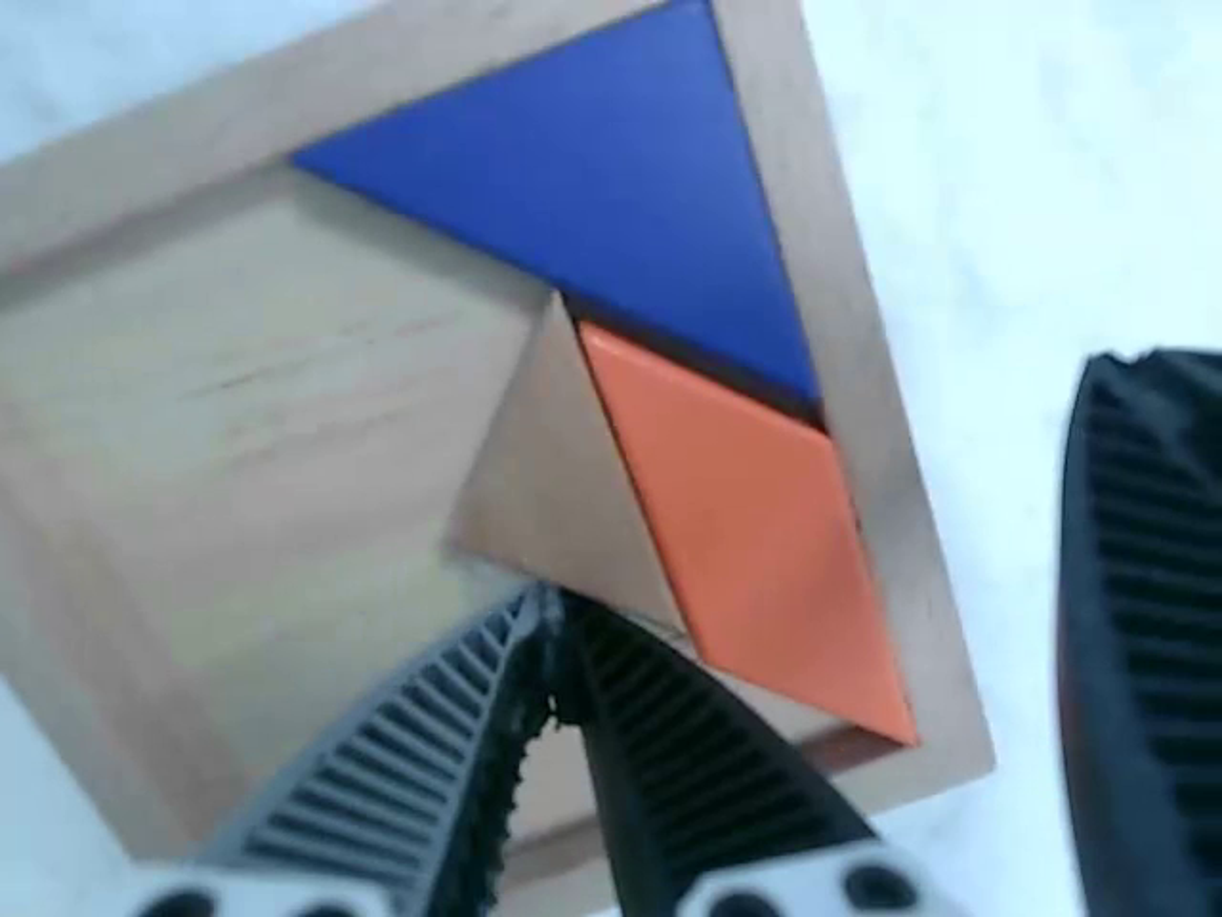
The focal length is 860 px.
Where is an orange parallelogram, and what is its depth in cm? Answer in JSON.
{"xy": [755, 535], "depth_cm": 10.9}
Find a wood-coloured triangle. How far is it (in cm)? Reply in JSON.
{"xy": [554, 495], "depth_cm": 10.6}
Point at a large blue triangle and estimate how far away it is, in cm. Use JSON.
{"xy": [611, 172], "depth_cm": 9.6}
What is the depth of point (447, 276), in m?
0.106
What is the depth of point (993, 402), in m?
0.116
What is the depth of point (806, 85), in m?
0.095
